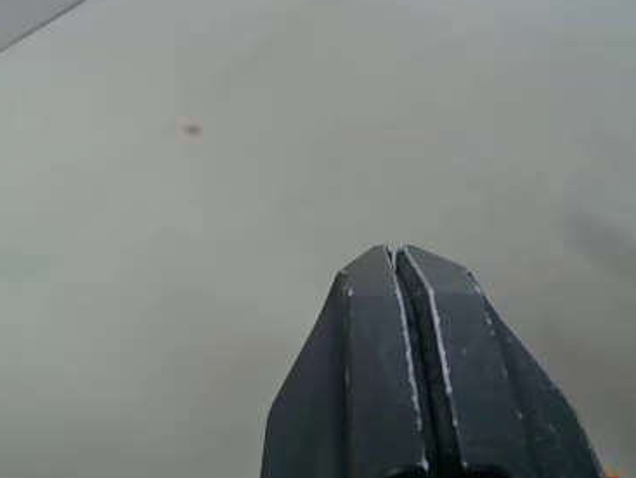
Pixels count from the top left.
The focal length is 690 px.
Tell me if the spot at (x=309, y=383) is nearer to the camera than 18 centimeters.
Yes.
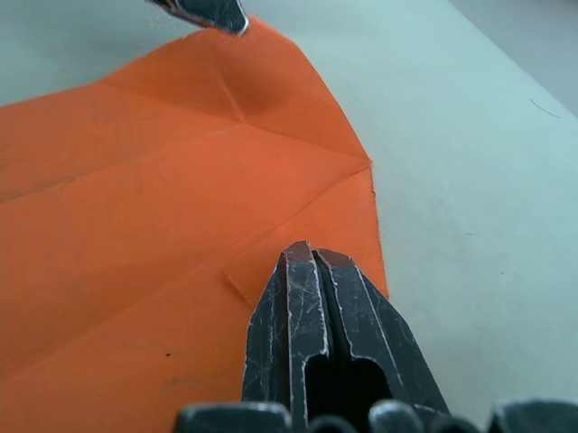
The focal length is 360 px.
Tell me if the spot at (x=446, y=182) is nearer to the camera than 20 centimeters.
Yes.
